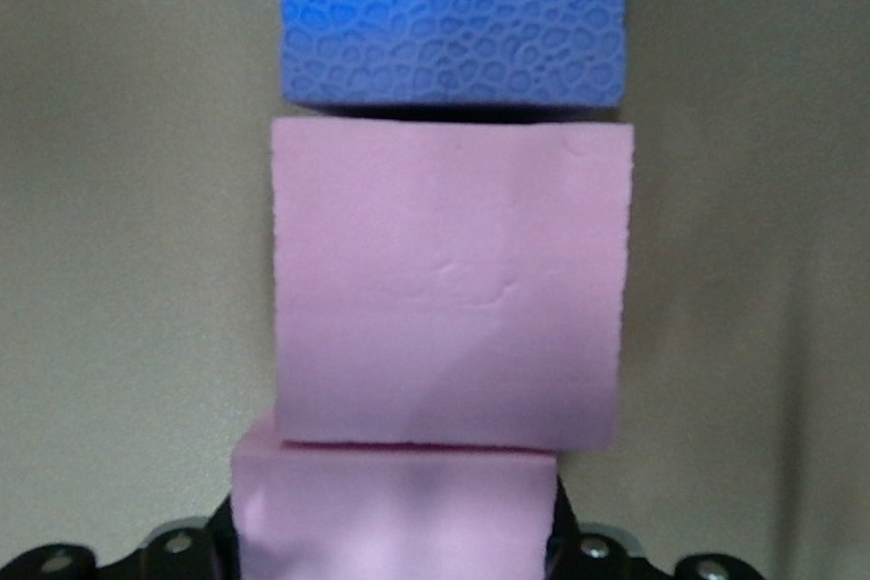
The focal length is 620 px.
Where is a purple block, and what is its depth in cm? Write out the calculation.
Position in the image: (451, 282)
Edges: (276, 279), (622, 287)
Size in the image = √((622 − 276)² + (287 − 279)²) = 346 px
True size ≈ 6.1 cm
Depth = focal length × true size ÷ size in the image = 620 × 6.1 ÷ 346 = 10.9 cm
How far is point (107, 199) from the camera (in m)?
0.166
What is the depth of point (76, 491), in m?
0.181
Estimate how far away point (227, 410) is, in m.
0.175
